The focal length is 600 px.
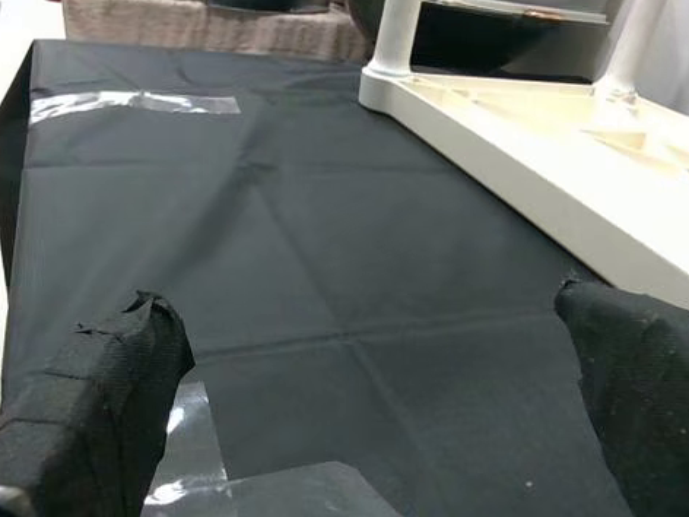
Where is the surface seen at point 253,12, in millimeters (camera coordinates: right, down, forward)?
(-168, -450, 1085)

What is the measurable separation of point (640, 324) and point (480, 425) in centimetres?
17.3

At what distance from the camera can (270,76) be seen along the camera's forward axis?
66.6 cm

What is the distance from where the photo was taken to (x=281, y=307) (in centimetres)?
28.9

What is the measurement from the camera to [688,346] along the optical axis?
0.243ft

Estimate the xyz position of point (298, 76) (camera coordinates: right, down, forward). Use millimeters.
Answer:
(-54, -210, 689)

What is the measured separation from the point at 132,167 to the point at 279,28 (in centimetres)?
80.7

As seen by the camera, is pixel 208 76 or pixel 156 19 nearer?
pixel 208 76

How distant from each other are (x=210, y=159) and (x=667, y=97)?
73.0cm

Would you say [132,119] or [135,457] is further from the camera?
[132,119]

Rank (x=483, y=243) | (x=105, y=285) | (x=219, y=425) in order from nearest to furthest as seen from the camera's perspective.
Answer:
(x=219, y=425) < (x=105, y=285) < (x=483, y=243)

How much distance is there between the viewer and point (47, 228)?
313 millimetres

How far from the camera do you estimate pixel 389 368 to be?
26.5 centimetres

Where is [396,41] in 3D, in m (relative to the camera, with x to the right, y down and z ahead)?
(0.052, -0.218, 0.601)

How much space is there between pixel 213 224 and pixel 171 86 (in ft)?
0.904

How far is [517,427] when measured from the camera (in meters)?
0.247

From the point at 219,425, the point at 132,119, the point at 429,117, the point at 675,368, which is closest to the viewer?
the point at 675,368

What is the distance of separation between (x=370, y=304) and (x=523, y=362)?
0.080 m

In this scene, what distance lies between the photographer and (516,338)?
1.001ft

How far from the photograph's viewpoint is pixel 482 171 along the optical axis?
0.492 m

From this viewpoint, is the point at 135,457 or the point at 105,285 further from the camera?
the point at 105,285

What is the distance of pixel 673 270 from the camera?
1.119 feet

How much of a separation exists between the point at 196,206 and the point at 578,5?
78.5cm
